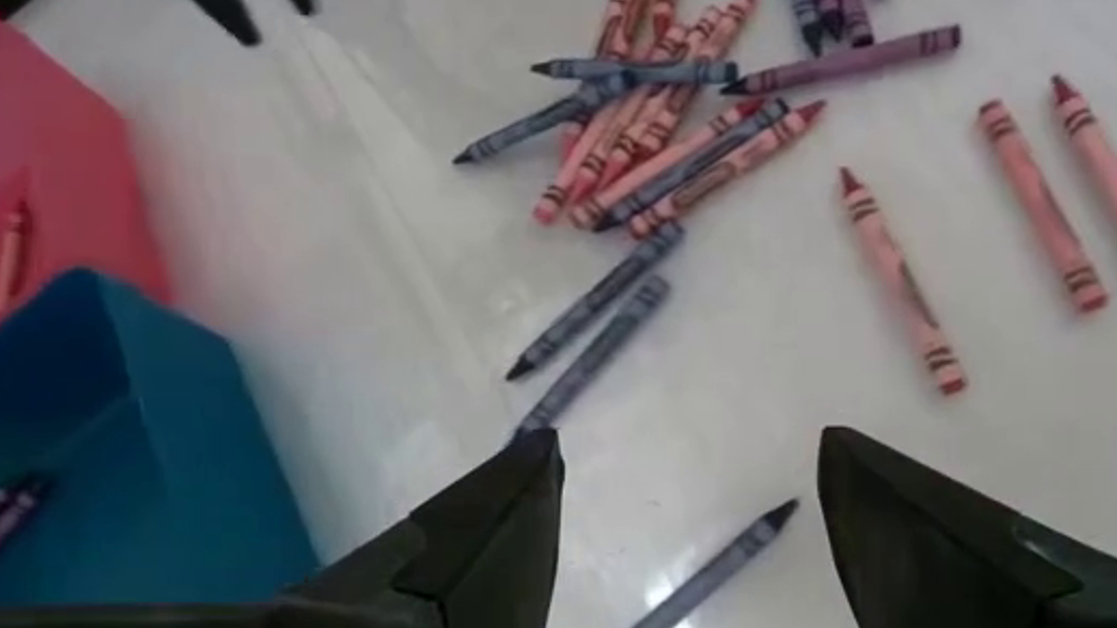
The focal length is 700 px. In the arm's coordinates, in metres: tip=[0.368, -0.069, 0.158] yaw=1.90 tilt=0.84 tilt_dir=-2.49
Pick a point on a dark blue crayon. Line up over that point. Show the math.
Dark blue crayon: pixel (695, 590)
Going straight down, the gripper lands at: (804, 574)
Gap right in the image ≈ -0.039 m
Gap up in the image ≈ -0.005 m
Image right, in the arm's axes = (cos(yaw), sin(yaw)) = (cos(1.90), sin(1.90)) = (-0.323, 0.946)
Image up, in the arm's axes = (-sin(yaw), cos(yaw)) = (-0.946, -0.323)
Move = gap right × image right + gap up × image up = -0.039 × (-0.323, 0.946) + (-0.005) × (-0.946, -0.323) = (0.017, -0.035) m
Goal = tip + move = (0.368, -0.069) + (0.017, -0.035) = (0.385, -0.104) m
Length of the move = √(0.017² + (-0.035)²) = 0.039 m
Lined up already (within 0.02 m)? 0.039 ≥ 0.02, so no
